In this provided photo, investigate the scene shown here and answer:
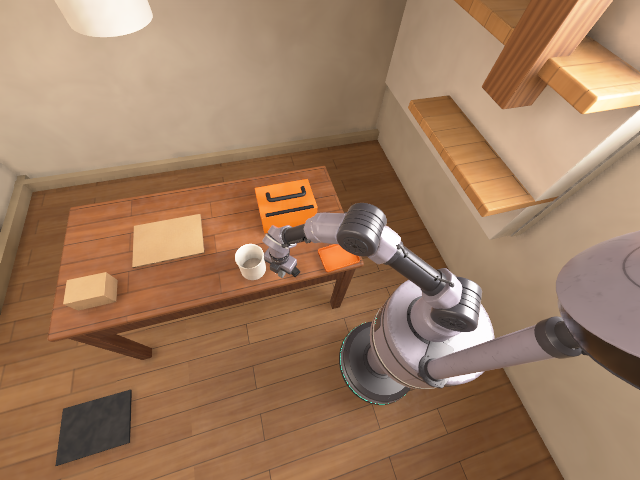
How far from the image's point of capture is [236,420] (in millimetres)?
1585

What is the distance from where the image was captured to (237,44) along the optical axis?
6.149 ft

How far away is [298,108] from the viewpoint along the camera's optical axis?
7.889ft

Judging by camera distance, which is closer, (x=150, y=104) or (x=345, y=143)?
(x=150, y=104)

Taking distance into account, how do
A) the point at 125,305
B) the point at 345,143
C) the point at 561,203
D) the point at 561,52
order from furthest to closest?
the point at 345,143 > the point at 561,203 > the point at 125,305 > the point at 561,52

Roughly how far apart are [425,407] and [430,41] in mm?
2086

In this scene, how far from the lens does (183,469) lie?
1465mm

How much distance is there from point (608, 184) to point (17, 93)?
3.13m

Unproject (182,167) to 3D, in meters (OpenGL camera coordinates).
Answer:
(-1.191, 0.628, -2.461)

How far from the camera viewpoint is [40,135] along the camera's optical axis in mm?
2013

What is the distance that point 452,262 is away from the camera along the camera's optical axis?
209.0 centimetres

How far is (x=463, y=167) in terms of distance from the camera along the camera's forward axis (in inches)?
48.97

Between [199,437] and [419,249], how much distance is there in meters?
1.87

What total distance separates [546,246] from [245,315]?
172.8 centimetres

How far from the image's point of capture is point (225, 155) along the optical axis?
2.48m

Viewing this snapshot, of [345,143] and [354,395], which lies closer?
[354,395]

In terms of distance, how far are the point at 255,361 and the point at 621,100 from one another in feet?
6.26

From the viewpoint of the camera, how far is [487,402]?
1712mm

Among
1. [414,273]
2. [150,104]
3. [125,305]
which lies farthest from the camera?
[150,104]

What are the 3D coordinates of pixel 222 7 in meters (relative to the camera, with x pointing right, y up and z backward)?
(-0.580, 1.382, -1.689)

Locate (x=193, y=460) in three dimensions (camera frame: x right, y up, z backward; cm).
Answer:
(-66.1, -115.3, -148.5)

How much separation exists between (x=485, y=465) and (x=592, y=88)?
1.83m

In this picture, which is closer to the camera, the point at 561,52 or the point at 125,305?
the point at 561,52
